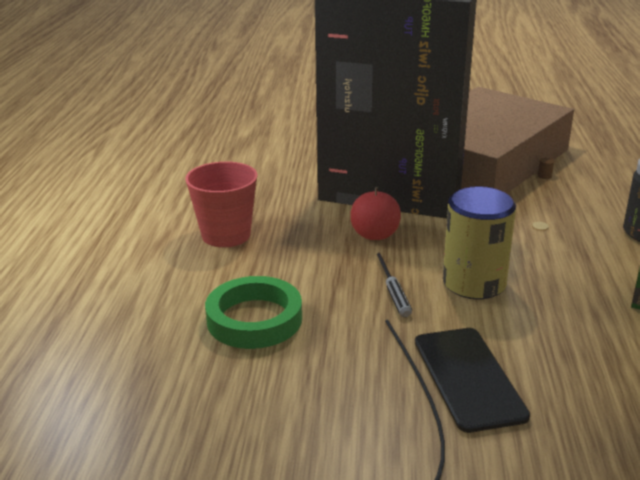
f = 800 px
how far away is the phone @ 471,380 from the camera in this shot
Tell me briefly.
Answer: Close to 78.1 centimetres.
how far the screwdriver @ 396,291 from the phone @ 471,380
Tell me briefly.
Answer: Looks like 16.0 centimetres.
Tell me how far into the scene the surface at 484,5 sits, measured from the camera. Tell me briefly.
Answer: Estimated at 209.8 centimetres.
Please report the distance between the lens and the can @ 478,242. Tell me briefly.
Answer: Approximately 87.5 centimetres.
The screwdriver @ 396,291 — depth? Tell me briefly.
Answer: It's 90.7 centimetres away.
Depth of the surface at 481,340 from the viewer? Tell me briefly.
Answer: 83.6 centimetres, roughly.
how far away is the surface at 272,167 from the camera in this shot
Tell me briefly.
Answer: That's 123.6 centimetres.
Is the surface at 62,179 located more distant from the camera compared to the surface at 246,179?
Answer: yes
